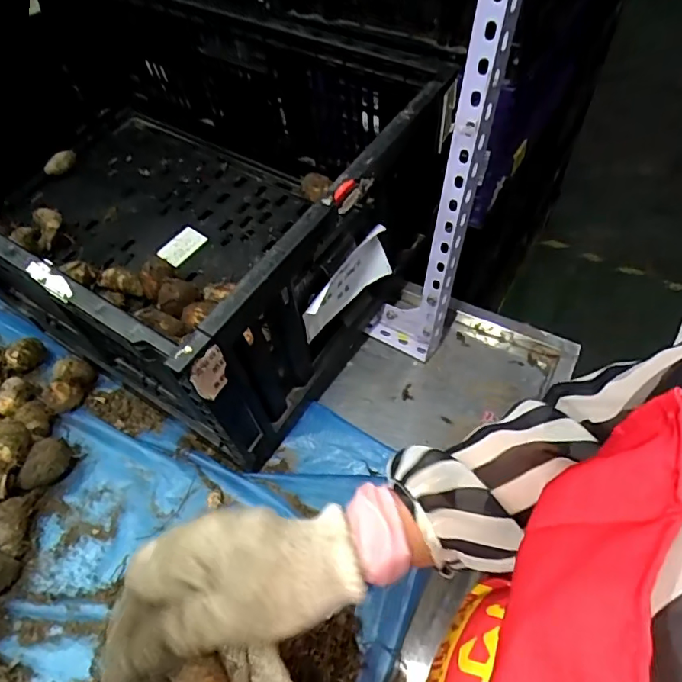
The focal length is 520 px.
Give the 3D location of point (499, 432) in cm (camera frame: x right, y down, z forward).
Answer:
(10.5, 6.0, 34.0)

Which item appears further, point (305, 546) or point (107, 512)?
point (107, 512)

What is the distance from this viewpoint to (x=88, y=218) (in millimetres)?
736

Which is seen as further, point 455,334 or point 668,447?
point 455,334

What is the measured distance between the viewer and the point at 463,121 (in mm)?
434

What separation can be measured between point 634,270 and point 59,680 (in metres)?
1.88

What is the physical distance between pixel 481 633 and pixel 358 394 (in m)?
0.30

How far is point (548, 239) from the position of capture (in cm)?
177.7

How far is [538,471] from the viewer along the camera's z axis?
1.023ft

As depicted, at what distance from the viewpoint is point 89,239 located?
0.71 metres

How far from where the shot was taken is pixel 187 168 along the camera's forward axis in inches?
30.24

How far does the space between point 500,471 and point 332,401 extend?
280mm

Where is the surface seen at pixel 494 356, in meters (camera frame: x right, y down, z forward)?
(0.184, 0.019, 0.615)

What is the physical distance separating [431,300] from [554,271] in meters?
1.38

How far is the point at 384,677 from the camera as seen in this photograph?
0.40 m

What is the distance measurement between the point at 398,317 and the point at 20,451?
42.0cm

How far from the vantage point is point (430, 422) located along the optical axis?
564mm

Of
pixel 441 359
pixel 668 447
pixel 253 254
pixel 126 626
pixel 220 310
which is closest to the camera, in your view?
pixel 668 447

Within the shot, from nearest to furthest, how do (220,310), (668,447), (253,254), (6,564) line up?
(668,447) < (220,310) < (6,564) < (253,254)

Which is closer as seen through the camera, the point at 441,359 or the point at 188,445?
the point at 188,445

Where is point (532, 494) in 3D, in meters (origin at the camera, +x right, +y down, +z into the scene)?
(0.116, 0.093, 0.311)

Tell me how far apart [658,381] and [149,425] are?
0.47m

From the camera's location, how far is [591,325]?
1735 millimetres
